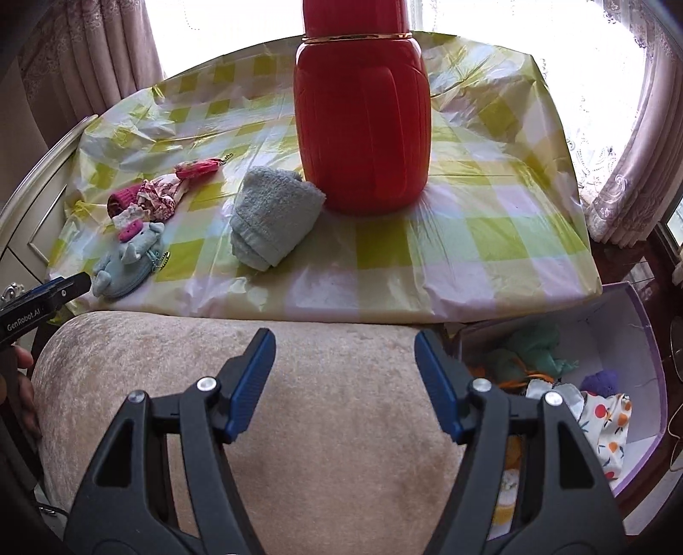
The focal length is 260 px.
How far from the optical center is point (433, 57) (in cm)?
42.2

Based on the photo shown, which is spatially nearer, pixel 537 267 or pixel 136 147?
pixel 537 267

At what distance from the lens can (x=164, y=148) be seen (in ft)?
1.44

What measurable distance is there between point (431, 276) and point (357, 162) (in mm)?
113

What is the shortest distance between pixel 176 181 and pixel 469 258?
16.30 inches

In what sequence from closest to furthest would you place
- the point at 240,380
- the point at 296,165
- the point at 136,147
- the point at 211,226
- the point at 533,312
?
the point at 240,380 < the point at 533,312 < the point at 211,226 < the point at 296,165 < the point at 136,147

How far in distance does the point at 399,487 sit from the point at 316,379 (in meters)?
0.07

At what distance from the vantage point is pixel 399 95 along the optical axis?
0.16 meters

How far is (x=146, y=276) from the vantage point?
236 millimetres

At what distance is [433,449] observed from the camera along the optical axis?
0.10m

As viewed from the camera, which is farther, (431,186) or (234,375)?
(431,186)

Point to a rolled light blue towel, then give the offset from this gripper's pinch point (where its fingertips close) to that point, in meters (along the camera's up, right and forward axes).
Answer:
[273,216], offset (0.076, -0.060, 0.076)

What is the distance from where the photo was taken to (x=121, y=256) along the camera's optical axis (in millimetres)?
226

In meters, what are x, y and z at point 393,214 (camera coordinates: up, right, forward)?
(0.051, 0.048, 0.256)

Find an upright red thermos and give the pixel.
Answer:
(363, 128)

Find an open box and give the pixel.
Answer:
(640, 367)

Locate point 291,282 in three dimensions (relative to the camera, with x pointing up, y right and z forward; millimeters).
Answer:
(-15, -46, 219)

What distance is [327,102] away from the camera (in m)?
0.17

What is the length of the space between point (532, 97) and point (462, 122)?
0.14 metres

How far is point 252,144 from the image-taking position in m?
0.40
